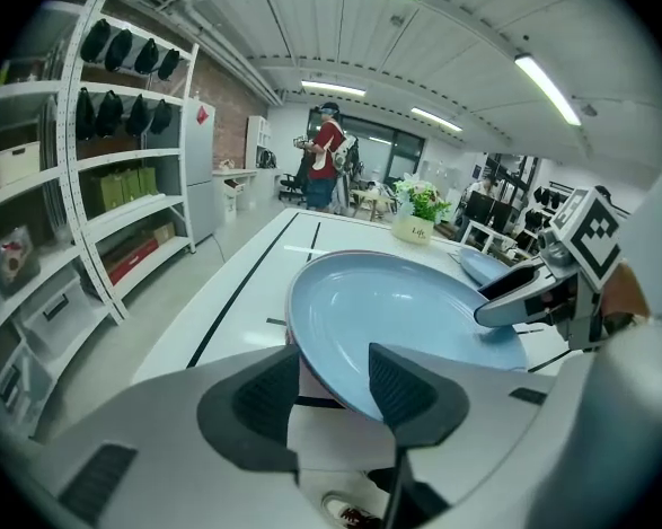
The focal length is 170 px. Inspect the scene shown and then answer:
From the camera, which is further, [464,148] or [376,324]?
[464,148]

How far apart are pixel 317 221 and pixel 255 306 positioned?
35.1cm

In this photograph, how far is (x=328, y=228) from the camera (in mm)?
461

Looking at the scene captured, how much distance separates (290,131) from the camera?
3.966 meters

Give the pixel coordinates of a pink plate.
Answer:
(291, 340)

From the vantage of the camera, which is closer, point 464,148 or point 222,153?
point 222,153

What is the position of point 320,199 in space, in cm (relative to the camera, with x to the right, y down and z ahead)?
(-11.0, -70.7, 176.6)

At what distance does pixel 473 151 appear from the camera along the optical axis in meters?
3.845

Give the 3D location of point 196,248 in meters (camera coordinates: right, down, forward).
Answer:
(-1.502, -0.171, 1.623)

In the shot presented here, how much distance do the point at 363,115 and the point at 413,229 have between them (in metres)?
5.253

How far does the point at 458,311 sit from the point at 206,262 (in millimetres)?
1896

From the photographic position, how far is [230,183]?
2.188 metres

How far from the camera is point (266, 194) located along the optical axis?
366.7 cm

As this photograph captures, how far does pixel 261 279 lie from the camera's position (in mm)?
238

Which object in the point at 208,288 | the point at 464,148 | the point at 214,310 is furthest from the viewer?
the point at 464,148

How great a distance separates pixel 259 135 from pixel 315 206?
2.943 m

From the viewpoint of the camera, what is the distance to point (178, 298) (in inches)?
41.52

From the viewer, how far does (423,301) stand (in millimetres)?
166
